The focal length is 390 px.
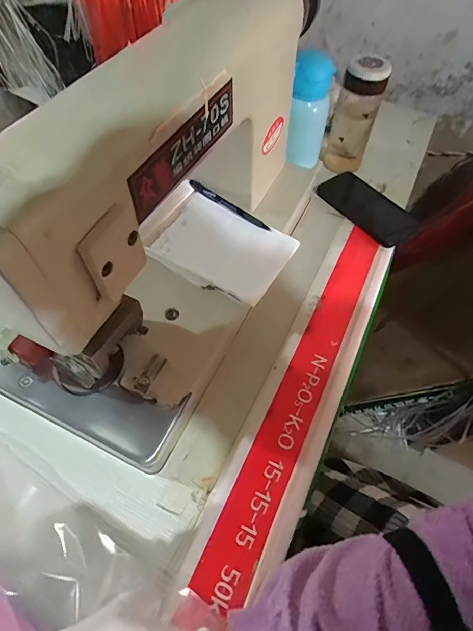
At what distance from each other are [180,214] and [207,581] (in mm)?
435

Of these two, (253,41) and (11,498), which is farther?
(253,41)

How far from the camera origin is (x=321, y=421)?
458 millimetres

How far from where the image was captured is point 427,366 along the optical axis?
2.988ft

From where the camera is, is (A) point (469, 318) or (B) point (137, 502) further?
(A) point (469, 318)

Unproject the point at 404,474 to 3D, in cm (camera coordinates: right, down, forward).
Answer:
(46.4, 43.8, 107.1)

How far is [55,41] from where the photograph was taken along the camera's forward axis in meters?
1.150

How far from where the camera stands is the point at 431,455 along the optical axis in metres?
1.105

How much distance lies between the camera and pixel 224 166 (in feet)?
1.677

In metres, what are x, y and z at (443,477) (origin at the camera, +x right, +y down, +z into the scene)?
(0.561, 0.438, 1.051)

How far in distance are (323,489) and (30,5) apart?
141.2 centimetres

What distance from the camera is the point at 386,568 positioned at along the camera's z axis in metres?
0.269

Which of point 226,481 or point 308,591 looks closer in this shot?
point 308,591

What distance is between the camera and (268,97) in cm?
54.2

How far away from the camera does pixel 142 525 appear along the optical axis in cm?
39.7

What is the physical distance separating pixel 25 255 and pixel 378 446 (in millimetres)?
1092

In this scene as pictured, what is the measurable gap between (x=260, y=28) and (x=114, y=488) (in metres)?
0.575

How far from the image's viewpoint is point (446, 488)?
40.67 inches

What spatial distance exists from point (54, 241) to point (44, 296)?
37 millimetres

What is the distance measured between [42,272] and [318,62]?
1.732ft

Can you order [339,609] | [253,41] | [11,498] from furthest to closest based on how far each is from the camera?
[253,41] > [11,498] > [339,609]

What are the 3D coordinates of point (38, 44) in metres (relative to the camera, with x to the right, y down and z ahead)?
(-0.578, -0.791, 1.134)

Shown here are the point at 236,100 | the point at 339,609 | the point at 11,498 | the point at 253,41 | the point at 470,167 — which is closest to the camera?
the point at 339,609
